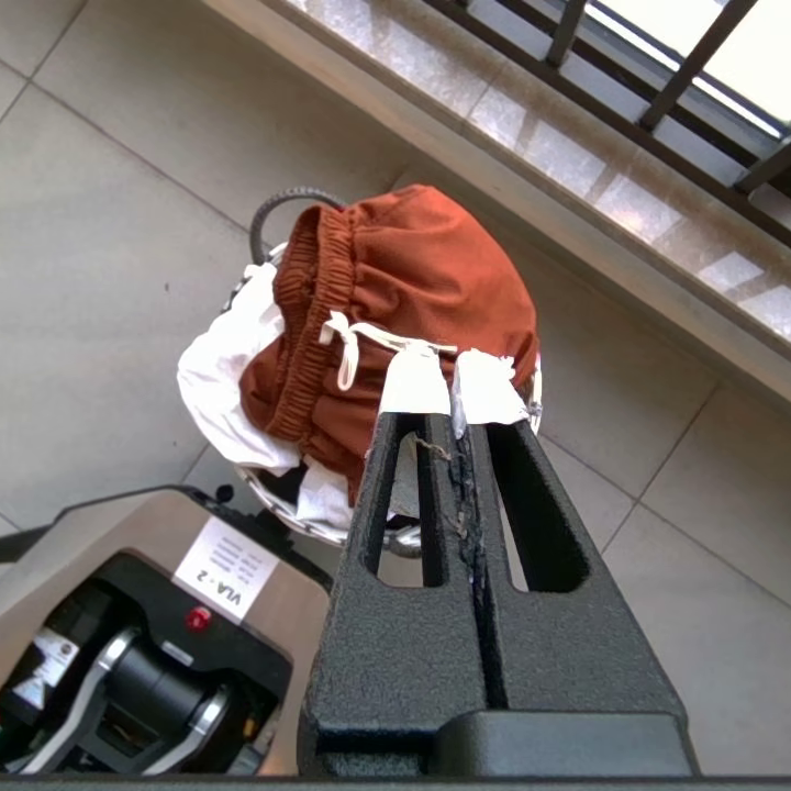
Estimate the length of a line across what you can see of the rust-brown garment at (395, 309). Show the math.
True size ≈ 32.0 cm
Endpoints: (246, 413), (496, 241)
Apparent size = sqrt((496 - 246)^2 + (413 - 241)^2) = 303 px
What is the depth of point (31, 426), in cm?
117.4
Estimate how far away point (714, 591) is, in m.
1.127
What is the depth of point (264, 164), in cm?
120.1
